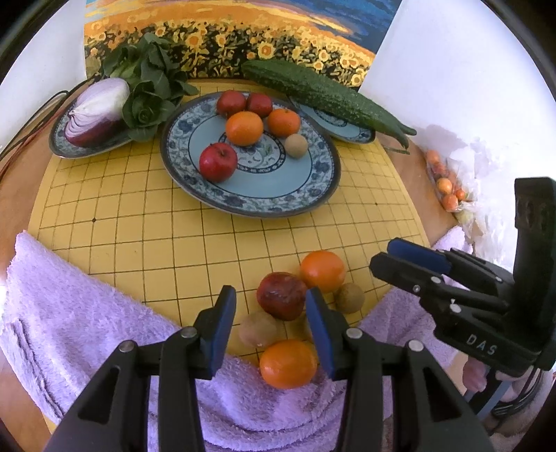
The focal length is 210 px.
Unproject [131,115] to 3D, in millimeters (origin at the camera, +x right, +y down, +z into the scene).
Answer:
(-121, -107, 136)

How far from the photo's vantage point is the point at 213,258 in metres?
0.149

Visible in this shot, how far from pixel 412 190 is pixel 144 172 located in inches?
14.08

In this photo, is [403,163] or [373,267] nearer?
[373,267]

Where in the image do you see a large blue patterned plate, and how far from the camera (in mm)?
(312,187), 189 mm

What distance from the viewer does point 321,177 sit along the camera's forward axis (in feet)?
0.643

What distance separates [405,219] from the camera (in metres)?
0.231

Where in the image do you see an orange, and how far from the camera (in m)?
[288,363], 0.107 m

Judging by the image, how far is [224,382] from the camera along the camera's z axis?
0.107m

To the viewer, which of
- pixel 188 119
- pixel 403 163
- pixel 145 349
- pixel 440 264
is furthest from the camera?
pixel 403 163

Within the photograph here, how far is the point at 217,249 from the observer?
15.2 centimetres

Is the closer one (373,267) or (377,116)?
(373,267)

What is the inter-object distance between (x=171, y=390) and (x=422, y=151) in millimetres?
552

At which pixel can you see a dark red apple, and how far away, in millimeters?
[281,300], 123 millimeters

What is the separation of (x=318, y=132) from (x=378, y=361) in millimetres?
230

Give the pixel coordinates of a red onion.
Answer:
[94,111]

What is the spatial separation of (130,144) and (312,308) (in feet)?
0.708

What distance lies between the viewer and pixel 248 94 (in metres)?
0.214

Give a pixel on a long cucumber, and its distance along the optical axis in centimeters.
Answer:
[324,94], 22.0 centimeters

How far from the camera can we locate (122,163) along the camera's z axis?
156 millimetres

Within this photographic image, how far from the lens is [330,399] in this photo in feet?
0.349

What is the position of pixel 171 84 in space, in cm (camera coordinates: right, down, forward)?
(-10.7, -16.7, 17.1)
